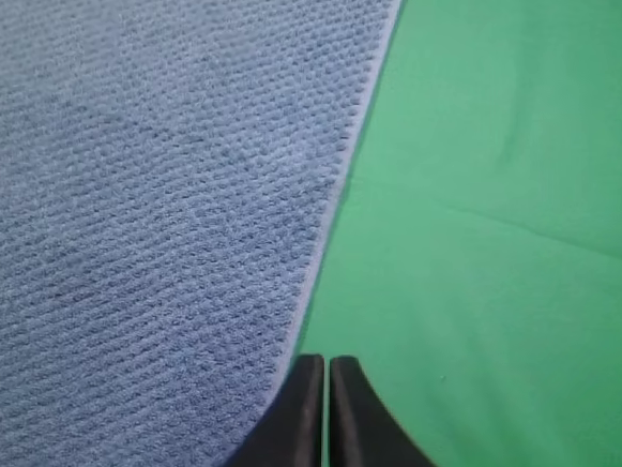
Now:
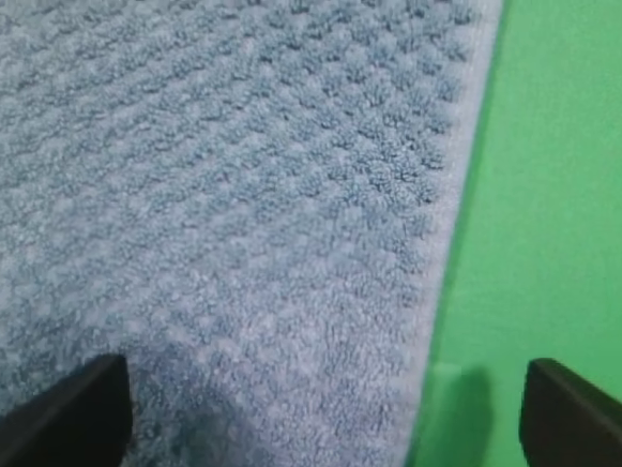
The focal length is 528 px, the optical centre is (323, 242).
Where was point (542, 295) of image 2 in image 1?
[400, 155]
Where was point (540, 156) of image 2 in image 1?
[401, 107]
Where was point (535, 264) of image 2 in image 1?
[398, 143]
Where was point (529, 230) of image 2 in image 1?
[396, 131]
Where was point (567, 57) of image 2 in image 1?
[413, 76]
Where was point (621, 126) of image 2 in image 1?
[432, 100]
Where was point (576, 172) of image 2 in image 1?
[415, 113]
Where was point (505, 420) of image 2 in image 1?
[383, 201]
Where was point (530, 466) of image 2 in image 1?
on the gripper
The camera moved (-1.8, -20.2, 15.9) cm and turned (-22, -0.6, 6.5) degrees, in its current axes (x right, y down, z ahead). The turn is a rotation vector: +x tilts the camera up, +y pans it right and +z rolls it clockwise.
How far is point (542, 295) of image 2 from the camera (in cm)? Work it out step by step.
In image 1: (400, 155)
Lens distortion: small
With the camera's turn undone = (400, 155) rotated by (22, 0.6, -6.5) degrees = (394, -90)
Parallax in y = -90 - 295 = -385 px
Pixels from centre = -90 - 242 = -332 px
Depth = (focal length * move down - pixels from centre * move ahead) / parallax = (528 * (-20.2) - (-332) * 15.9) / (-385) = (-10665.6 - (-5278.8)) / (-385) = -5386.8 / (-385) = 14.0 cm
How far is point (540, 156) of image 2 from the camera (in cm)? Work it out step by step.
In image 1: (401, 107)
Lens distortion: small
With the camera's turn undone = (401, 107) rotated by (22, 0.6, -6.5) degrees = (391, -158)
Parallax in y = -158 - 156 = -314 px
Pixels from centre = -158 - 242 = -400 px
Depth = (focal length * move down - pixels from centre * move ahead) / parallax = (528 * (-20.2) - (-400) * 15.9) / (-314) = (-10665.6 - (-6360)) / (-314) = -4305.6 / (-314) = 13.7 cm
